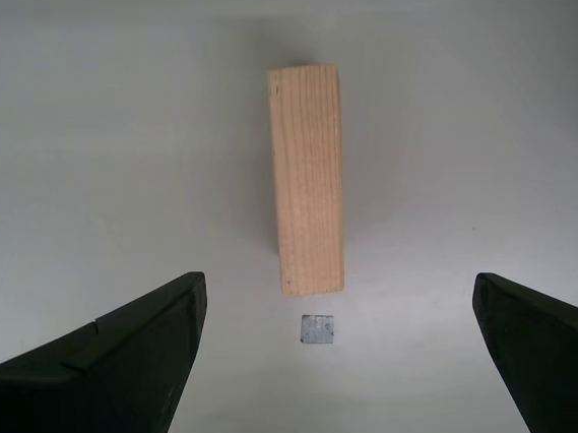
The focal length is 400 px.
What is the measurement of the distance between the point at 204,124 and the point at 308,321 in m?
0.16

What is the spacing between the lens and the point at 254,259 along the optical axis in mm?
286

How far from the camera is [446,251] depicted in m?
0.29

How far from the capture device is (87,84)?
0.836 ft

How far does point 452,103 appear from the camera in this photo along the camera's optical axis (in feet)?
0.86

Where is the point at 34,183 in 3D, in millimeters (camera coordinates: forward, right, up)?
(270, -170, 22)

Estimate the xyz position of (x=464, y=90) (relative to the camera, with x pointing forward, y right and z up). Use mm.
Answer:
(260, 116, 83)

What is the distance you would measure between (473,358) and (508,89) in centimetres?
20.3

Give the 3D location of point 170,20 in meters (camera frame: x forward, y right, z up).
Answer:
(0.247, -0.072, 0.119)

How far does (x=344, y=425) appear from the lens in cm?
32.3

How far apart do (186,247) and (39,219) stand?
0.10m

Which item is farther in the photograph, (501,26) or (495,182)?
(495,182)

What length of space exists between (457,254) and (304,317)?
0.402 ft

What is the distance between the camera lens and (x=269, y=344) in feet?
1.00

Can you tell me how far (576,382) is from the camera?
0.07 m

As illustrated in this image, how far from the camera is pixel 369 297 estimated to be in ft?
0.97

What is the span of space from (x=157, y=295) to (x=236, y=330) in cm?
22.3

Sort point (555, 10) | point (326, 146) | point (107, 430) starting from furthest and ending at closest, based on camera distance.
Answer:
point (555, 10), point (326, 146), point (107, 430)

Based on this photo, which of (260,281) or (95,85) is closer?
(95,85)

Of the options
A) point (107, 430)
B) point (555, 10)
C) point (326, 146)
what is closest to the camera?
point (107, 430)

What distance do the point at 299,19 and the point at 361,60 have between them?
46mm

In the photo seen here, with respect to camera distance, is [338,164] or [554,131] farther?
[554,131]

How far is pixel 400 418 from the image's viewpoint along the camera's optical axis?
1.057ft
